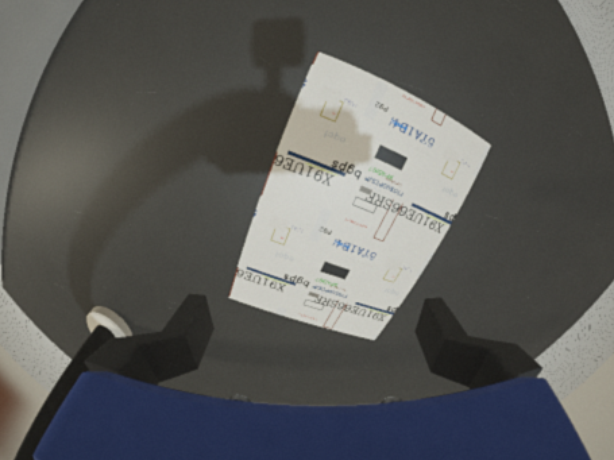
Prompt: What distance separates the point at x=145, y=85 from the camera? Reply in plain English.
Response: Maybe 22.8 cm.

Prompt: Please tell me the depth of the point at x=216, y=232 as seen from the camera. Reply in plain English.
Response: That's 29.6 cm.

Prompt: From the camera, how far is the point at x=231, y=221? Reply in plain English.
Response: Approximately 29.0 cm.

Prompt: Range to the point at x=462, y=321? Reply in plain English.
Response: It's about 35.2 cm away.

Prompt: Please tell me the depth of the point at x=49, y=333 as seen from the camera. Reply in plain English.
Response: 40.7 cm, roughly.

Prompt: Next, the distance between the point at x=49, y=333 and the point at x=350, y=46. Reply in plain English.
Response: Somewhere around 78.9 cm.

